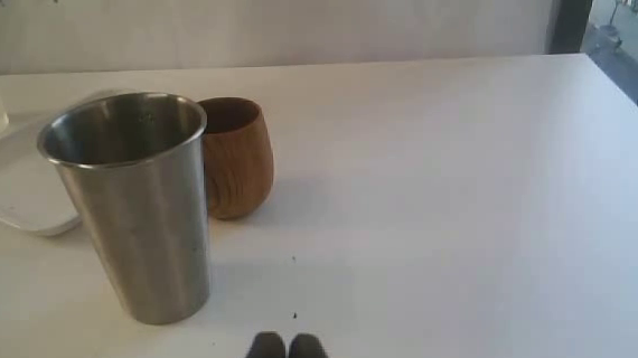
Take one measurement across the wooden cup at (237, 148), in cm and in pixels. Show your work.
Real span ≈ 9.0 cm
Opposite edges: (234, 97), (242, 217)
Span in the image = √((242 - 234)² + (217 - 97)²) = 120 px
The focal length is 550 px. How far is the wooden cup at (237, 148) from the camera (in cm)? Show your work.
Distance from the camera = focal length · real span / span in the image = 550 · 9.0 / 120 = 41.2 cm
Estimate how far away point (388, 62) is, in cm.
70.8
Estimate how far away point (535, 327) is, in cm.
32.2
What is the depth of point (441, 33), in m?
0.688
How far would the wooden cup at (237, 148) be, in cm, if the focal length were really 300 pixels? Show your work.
Distance from the camera = focal length · real span / span in the image = 300 · 9.0 / 120 = 22.5 cm
